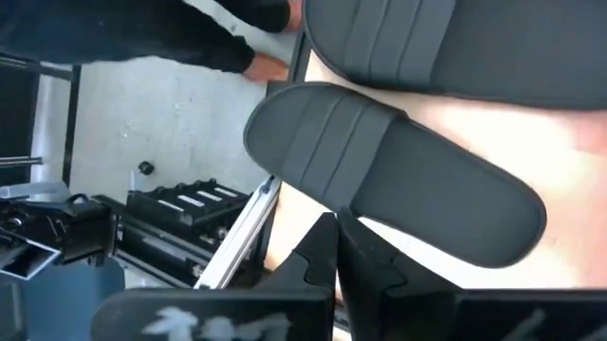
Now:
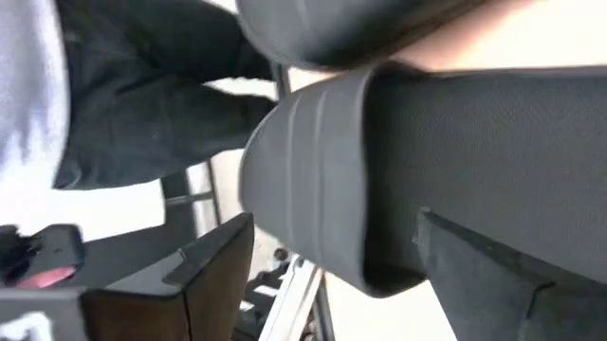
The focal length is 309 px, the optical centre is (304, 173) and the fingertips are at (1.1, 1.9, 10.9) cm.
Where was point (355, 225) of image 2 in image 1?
[354, 185]
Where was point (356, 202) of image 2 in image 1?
[361, 174]
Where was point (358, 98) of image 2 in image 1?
[386, 123]
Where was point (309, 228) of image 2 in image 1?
[321, 179]
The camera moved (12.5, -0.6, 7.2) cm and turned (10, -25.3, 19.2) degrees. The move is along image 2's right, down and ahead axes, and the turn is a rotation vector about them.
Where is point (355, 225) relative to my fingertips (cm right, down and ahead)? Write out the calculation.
Match in image 1: (354, 185)
Lens distortion: small
With the camera's turn undone = (354, 185) rotated by (-10, 25.3, -19.2) degrees = (528, 200)
Parallax in x = 528 - 355 = 173 px
Pixels from centre = 528 - 304 = 224 px
Depth = (focal length · move right - pixels from centre · move ahead) / parallax = (309 · 12.5 - 224 · 7.2) / 173 = (3862.5 - 1612.8) / 173 = 2249.7 / 173 = 13.0 cm
Right of the camera = (x - centre x) · depth / focal length = (355 - 304) · 13.0 / 309 = 2.1 cm
Down from the camera = (y - centre y) · depth / focal length = (225 - 173) · 13.0 / 309 = 2.2 cm
From the fingertips = (right, down, depth) - fingertips = (2.1, 2.2, 13.0) - (1.1, 1.9, 10.9) = (1.0, 0.3, 2.1) cm
Between the fingers? no
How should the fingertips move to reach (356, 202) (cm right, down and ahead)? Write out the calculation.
Match in image 1: (361, 174)
Lens distortion: small
With the camera's turn undone = (361, 174) rotated by (-10, 25.3, -19.2) degrees = (532, 185)
Parallax in x = 532 - 356 = 176 px
Pixels from centre = 532 - 304 = 228 px
Depth = (focal length · move right - pixels from centre · move ahead) / parallax = (309 · 12.5 - 228 · 7.2) / 176 = (3862.5 - 1641.6) / 176 = 2220.9 / 176 = 12.6 cm
Right of the camera = (x - centre x) · depth / focal length = (356 - 304) · 12.6 / 309 = 2.1 cm
Down from the camera = (y - centre y) · depth / focal length = (202 - 173) · 12.6 / 309 = 1.2 cm
From the fingertips = (right, down, depth) - fingertips = (2.1, 1.2, 12.6) - (1.1, 1.9, 10.9) = (1.0, -0.7, 1.7) cm
Between the fingers? no
